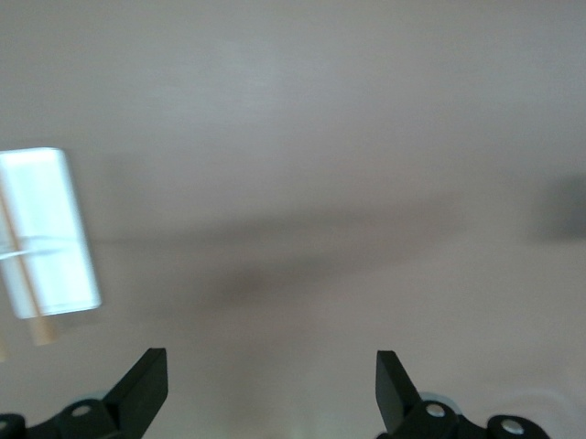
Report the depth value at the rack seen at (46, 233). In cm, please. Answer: about 50 centimeters
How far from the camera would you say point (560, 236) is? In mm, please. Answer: about 620 millimeters
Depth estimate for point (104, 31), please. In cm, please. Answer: about 46 centimeters
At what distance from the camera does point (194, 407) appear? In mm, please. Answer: about 600 millimeters
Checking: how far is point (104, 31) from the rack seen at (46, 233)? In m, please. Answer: about 0.29 meters
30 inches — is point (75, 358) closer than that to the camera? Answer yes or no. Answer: yes
